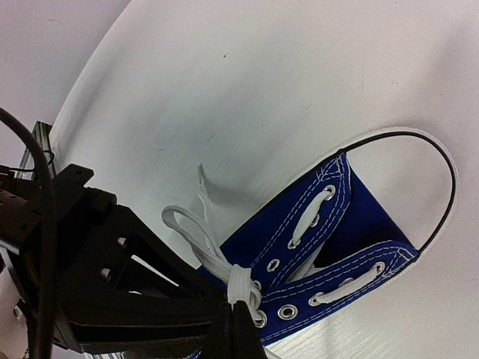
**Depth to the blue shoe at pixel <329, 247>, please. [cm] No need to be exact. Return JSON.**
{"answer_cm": 13}

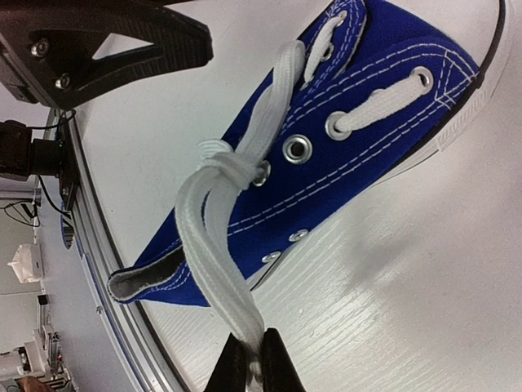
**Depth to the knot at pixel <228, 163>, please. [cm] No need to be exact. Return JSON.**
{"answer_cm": 9}

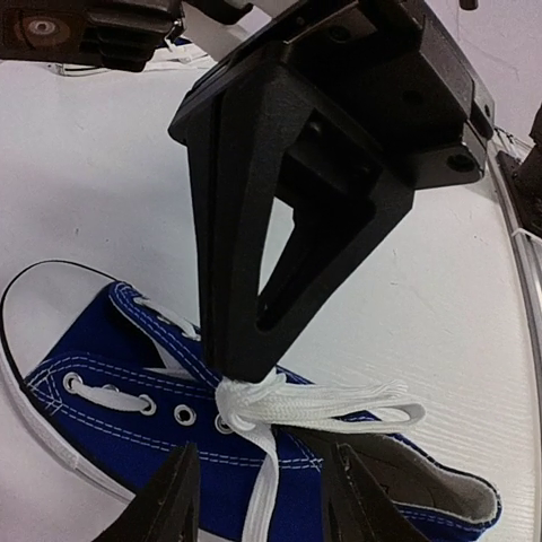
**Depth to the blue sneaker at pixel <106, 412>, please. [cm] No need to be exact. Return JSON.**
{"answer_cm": 14}

